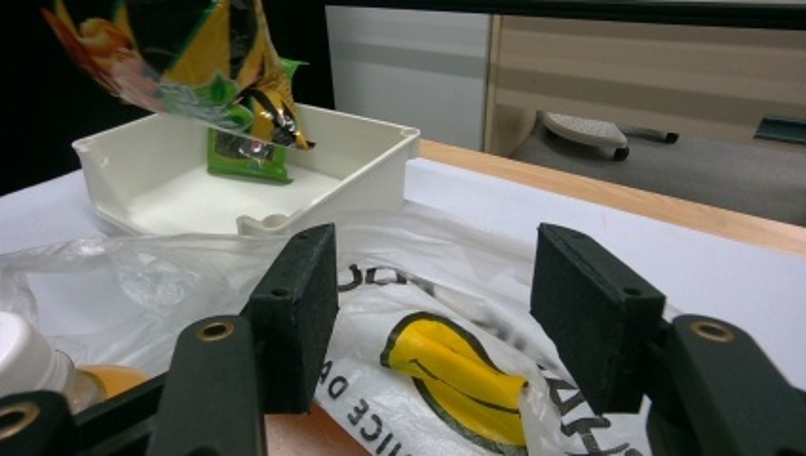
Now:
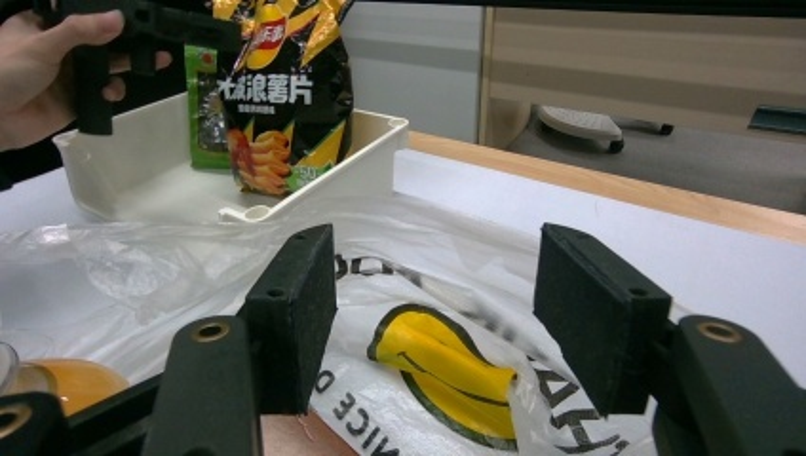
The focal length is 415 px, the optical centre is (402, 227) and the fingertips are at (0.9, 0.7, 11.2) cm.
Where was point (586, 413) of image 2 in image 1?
[595, 421]
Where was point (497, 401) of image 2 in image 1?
[508, 409]
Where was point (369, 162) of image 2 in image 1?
[382, 172]
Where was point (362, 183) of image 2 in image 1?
[375, 193]
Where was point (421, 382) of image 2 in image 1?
[432, 389]
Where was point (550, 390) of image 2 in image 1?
[560, 398]
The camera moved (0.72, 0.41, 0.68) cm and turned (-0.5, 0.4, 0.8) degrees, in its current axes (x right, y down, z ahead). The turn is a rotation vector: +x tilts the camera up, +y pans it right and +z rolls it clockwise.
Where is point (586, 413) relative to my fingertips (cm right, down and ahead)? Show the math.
In image 1: (595, 421)
Lens distortion: small
Corrected for the turn = (595, 421) rotated by (0.5, -0.4, -0.8) degrees = (593, 413)
Disparity in x = 593 − 586 = 7 px, too small to triangulate
Depth ≈ 18.7 cm
Right of the camera ≈ 8.4 cm
Down from the camera ≈ 8.5 cm
From the fingertips = (right, down, depth) − fingertips = (8.4, 8.5, 18.7) − (0.9, 0.7, 11.2) = (7.5, 7.8, 7.5) cm
Would closing now pinch that exact spot? no
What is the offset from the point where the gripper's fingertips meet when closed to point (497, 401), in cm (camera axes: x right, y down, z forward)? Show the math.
In image 1: (508, 409)
Lens distortion: small
Corrected for the turn = (508, 409) rotated by (0.5, -0.4, -0.8) degrees = (507, 403)
Disparity in x = 507 − 497 = 10 px
Pixels from centre = 507 − 402 = 105 px
Depth = (focal length × move right − pixels from centre × move ahead) ÷ disparity = (415 × 0.72 − 105 × 0.68) ÷ 10 = (298.8 − 71.4) ÷ 10 = 227.4 ÷ 10 = 22.7 cm
Right of the camera = (x − centre x) × depth ÷ focal length = (497 − 402) × 22.7 ÷ 415 = 5.2 cm
Down from the camera = (y − centre y) × depth ÷ focal length = (401 − 227) × 22.7 ÷ 415 = 9.5 cm
From the fingertips = (right, down, depth) − fingertips = (5.2, 9.5, 22.7) − (0.9, 0.7, 11.2) = (4.3, 8.8, 11.5) cm
Would closing now pinch that exact spot? no
